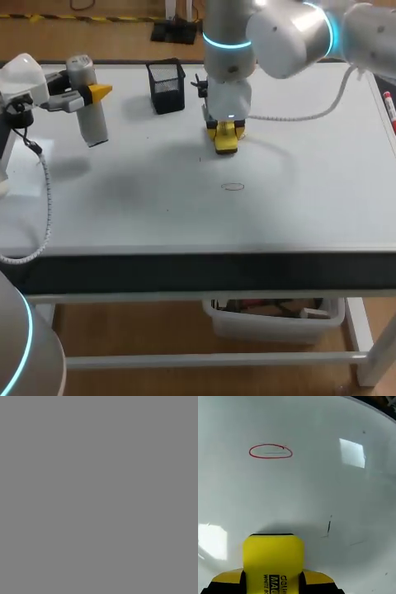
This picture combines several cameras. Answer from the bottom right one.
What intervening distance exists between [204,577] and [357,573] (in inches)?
7.65

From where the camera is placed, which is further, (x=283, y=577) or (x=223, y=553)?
(x=223, y=553)

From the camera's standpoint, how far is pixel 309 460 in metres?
0.149

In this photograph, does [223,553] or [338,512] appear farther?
[338,512]

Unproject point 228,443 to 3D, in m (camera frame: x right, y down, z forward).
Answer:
(-0.081, -0.068, 0.138)

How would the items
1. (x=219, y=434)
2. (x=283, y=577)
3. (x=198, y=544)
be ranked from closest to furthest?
(x=283, y=577), (x=198, y=544), (x=219, y=434)

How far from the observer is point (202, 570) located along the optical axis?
0.105 metres

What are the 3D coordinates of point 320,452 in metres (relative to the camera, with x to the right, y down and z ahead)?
(0.029, -0.051, 0.153)

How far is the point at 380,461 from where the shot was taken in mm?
170

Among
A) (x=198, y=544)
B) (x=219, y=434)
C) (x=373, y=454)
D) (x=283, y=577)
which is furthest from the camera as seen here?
(x=373, y=454)

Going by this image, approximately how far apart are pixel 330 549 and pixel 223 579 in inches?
4.43

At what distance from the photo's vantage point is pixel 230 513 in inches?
4.89

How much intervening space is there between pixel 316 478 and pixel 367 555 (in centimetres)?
11.9

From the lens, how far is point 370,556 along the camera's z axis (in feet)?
0.470

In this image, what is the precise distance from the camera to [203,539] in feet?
0.371

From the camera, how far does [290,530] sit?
132mm

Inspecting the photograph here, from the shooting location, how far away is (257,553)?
8.6cm

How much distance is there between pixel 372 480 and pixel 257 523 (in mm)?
159

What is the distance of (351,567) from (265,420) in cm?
21.6

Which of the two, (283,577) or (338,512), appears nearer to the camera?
(283,577)

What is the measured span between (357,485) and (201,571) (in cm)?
21.9

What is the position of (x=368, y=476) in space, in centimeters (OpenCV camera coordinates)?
(9.8, -2.8, 16.0)

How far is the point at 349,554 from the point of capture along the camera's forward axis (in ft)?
0.455
